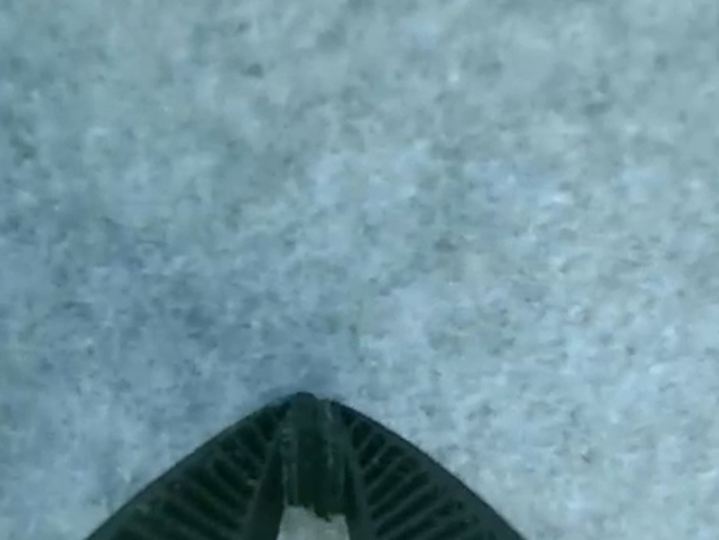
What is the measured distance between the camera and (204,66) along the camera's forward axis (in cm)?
10.2

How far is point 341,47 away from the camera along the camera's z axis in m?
0.10

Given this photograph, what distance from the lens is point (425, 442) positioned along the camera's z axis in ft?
0.37

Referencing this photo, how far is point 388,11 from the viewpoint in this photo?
0.10 metres

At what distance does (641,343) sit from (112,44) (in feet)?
0.30

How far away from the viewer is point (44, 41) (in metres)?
0.10

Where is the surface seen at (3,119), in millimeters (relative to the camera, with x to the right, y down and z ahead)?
(-52, -22, 104)

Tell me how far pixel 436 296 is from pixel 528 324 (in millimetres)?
15

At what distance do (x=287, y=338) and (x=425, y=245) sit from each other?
26mm

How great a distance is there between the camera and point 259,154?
10.4cm

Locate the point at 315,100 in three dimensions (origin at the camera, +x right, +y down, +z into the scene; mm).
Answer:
(-6, -25, 102)

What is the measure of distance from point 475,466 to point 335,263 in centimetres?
4.0

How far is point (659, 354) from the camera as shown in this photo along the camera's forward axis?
0.11 meters

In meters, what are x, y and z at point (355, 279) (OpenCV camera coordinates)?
(-0.001, 0.001, 0.108)

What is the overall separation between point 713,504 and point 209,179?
0.314 feet

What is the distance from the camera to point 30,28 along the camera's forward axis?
102 millimetres

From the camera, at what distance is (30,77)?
10.3 centimetres

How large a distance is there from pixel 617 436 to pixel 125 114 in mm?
91
